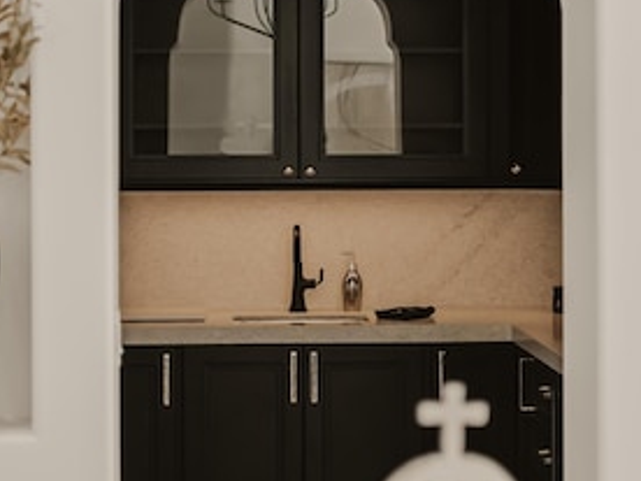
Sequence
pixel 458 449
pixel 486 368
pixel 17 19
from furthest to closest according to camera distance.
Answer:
pixel 486 368 > pixel 17 19 > pixel 458 449

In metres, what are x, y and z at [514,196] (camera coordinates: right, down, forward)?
(0.78, -0.18, 6.60)

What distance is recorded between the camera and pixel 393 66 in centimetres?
620

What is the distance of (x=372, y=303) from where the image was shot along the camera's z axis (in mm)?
6504

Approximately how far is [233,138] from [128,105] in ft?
1.34

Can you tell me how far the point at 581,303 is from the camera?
3990 millimetres

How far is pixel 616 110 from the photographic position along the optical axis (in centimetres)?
382

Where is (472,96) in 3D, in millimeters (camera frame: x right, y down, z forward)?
(575, -544, 6206)

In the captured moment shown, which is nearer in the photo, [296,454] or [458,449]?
[458,449]

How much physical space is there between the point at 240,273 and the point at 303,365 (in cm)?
73

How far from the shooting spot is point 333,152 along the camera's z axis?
6.19 meters

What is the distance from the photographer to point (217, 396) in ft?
19.4

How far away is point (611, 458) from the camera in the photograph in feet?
12.6

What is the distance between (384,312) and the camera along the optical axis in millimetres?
6184

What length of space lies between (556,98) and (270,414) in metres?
1.55

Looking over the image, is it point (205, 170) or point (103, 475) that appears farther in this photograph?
point (205, 170)

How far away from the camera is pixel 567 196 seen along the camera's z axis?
13.4 ft

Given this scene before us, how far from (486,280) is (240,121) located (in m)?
1.20

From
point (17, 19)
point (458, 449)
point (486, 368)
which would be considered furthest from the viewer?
point (486, 368)

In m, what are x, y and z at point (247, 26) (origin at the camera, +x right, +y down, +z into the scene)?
(-0.27, -0.80, 6.13)

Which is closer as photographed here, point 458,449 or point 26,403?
point 458,449

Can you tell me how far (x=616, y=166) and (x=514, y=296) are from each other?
9.15ft

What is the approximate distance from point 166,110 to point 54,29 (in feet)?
7.90
